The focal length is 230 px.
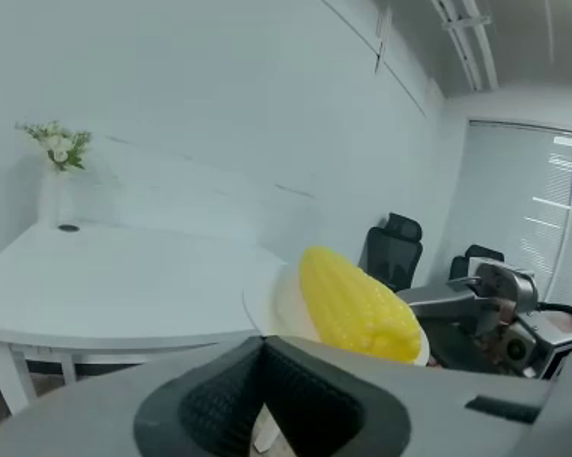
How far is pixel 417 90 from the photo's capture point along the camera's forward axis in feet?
5.743

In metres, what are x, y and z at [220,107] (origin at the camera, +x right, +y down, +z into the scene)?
(-0.262, -0.505, 0.848)

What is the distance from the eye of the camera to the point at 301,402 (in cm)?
7.8

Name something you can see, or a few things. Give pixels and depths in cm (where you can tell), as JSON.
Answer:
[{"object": "corn", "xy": [360, 302]}, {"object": "plate", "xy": [279, 302]}, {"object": "table", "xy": [122, 281], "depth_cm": 41.3}]

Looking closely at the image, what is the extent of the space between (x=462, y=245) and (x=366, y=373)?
2.588 metres

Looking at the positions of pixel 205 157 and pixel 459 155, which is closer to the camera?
pixel 205 157

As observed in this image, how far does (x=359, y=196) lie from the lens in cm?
153.4

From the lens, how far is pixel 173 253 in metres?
0.661

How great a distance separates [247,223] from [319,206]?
0.476 metres

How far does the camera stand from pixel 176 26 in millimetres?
640

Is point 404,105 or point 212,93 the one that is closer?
point 212,93

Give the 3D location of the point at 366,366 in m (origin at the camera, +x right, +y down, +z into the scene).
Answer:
(0.032, 0.053, 0.079)

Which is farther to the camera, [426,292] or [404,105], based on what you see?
[404,105]

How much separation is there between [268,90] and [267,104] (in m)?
0.065

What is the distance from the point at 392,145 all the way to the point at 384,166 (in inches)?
7.55

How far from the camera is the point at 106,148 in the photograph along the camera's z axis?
2.077ft

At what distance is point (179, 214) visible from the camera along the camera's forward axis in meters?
0.864

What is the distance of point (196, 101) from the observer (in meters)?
0.782
